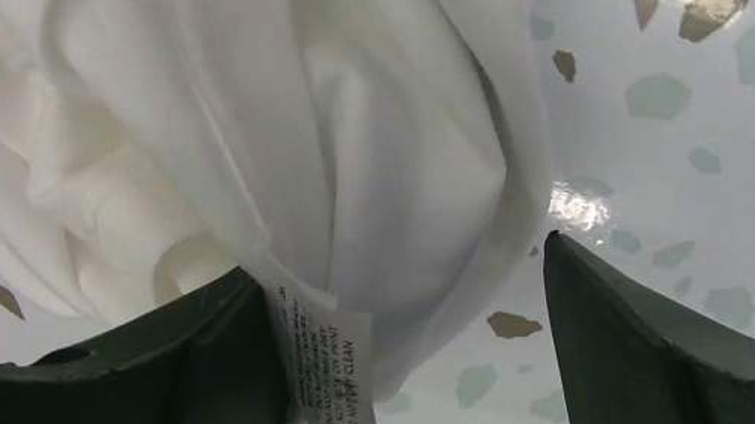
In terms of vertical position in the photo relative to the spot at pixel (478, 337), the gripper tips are further up.
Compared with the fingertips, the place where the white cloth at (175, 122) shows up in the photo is higher.
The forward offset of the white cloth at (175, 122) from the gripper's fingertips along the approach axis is 8 mm.
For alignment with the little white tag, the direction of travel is left.
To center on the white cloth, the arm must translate left.
